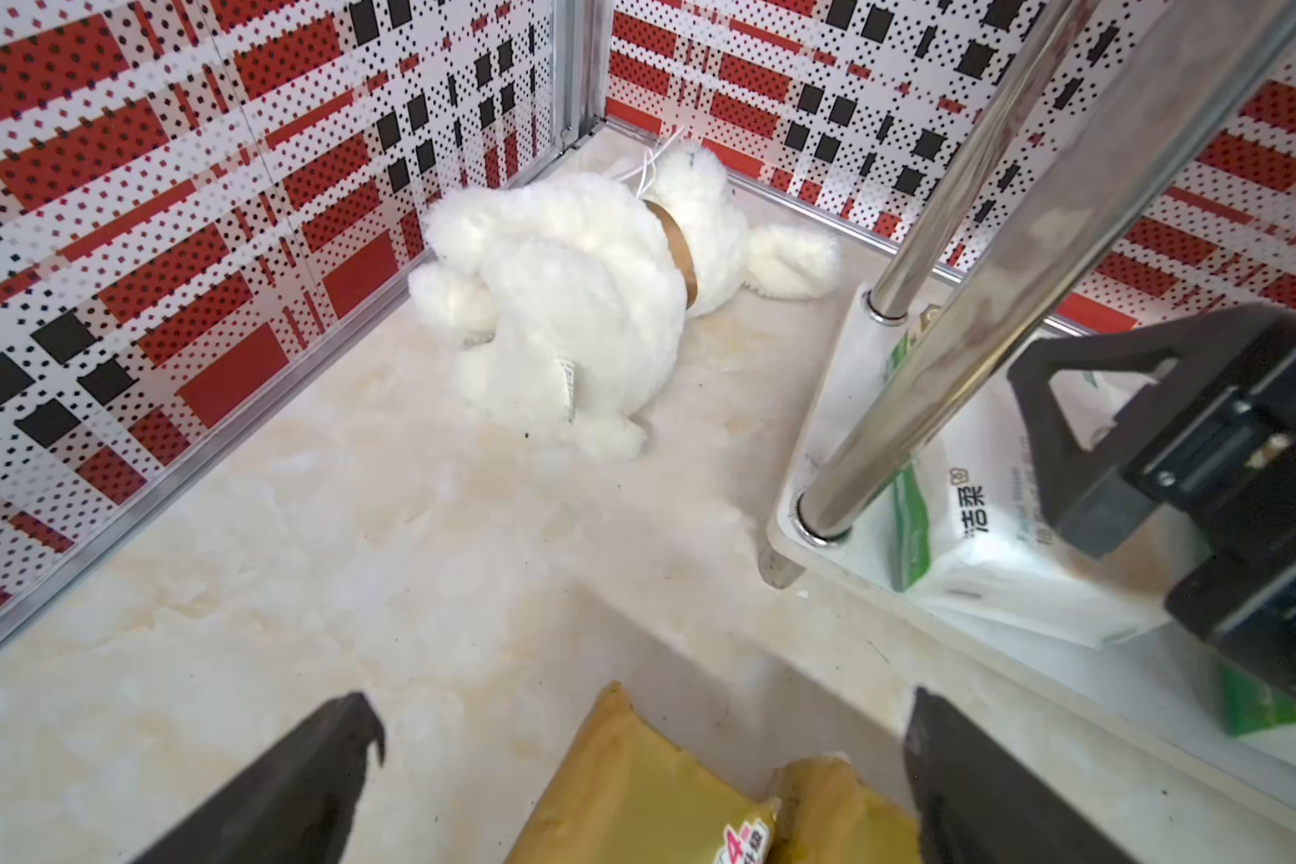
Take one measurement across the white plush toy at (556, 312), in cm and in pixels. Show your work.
Real size ≈ 21.4 cm
Edges: (461, 393), (724, 170)
Size in pixels = sqrt((724 - 461)^2 + (393 - 170)^2) = 345 px
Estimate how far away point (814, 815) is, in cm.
20.9
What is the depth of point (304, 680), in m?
0.27
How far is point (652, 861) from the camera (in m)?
0.18
